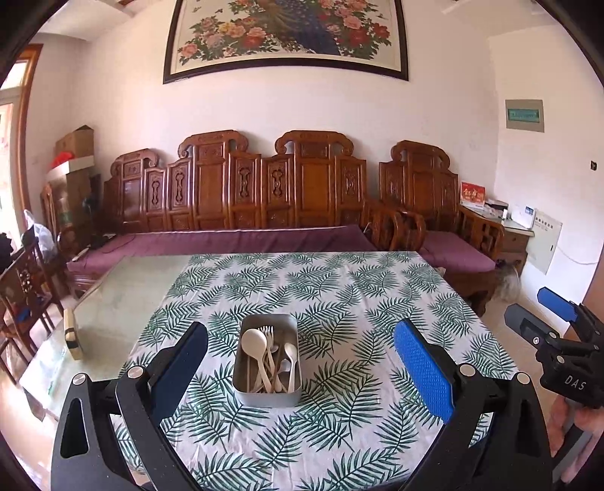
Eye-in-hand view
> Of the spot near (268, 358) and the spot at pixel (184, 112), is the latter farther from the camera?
yes
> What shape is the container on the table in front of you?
It is rectangular with rounded corners.
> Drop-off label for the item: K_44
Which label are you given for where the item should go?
The item should go to K_44.
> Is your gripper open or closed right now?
My gripper is open, with its two jaws wide apart.
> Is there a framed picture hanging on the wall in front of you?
Yes, there is.
